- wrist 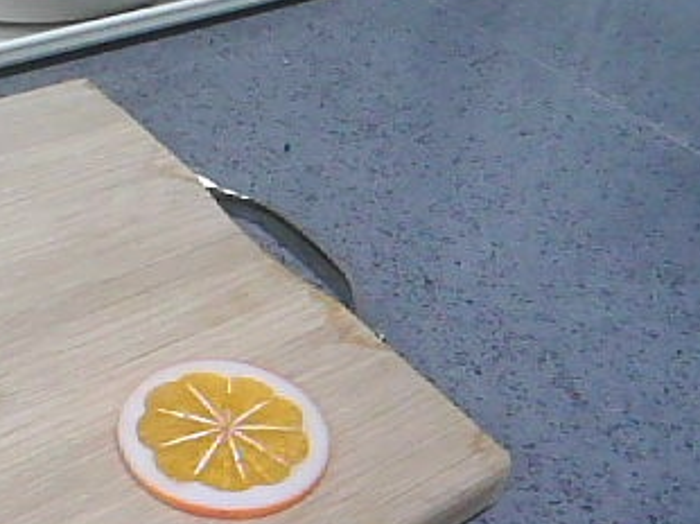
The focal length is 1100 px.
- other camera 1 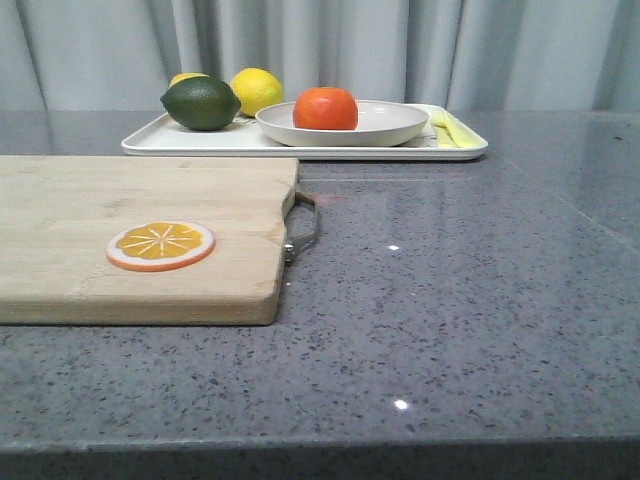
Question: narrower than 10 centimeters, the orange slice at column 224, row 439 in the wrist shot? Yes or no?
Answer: Yes

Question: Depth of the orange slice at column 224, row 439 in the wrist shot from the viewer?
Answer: Approx. 30.1 centimeters

